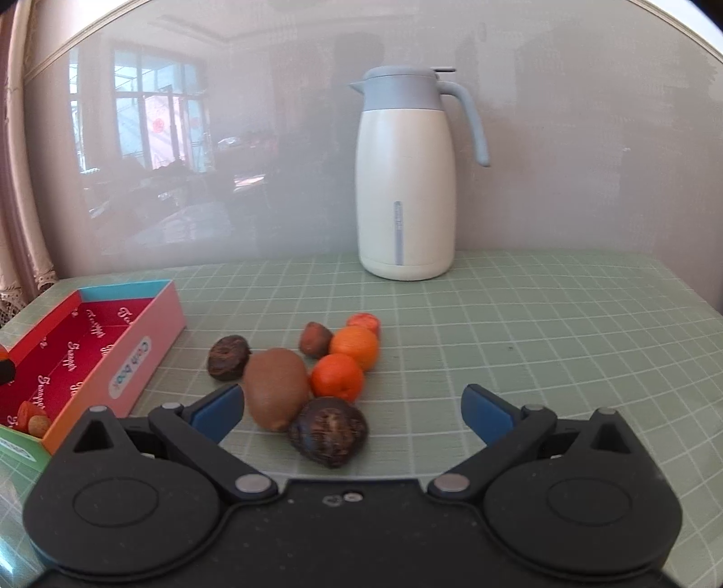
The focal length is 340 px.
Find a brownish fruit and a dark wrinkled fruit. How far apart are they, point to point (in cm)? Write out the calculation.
Brownish fruit: pixel (314, 339), depth ≈ 28.1 cm
Dark wrinkled fruit: pixel (328, 430), depth ≈ 18.7 cm
Gap in the image plane ≈ 4.9 cm
Depth gap = 28.1 - 18.7 = 9.4 cm
Total distance = √(gap in the image plane² + depth gap²) = √(4.9² + 9.4²) = 10.6 cm
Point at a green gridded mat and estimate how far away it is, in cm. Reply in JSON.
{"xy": [520, 339], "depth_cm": 29.7}
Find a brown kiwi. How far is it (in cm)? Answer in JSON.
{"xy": [276, 388], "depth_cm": 20.9}
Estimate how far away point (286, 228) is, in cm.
53.2
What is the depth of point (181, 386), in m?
0.27
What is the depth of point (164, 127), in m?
0.45
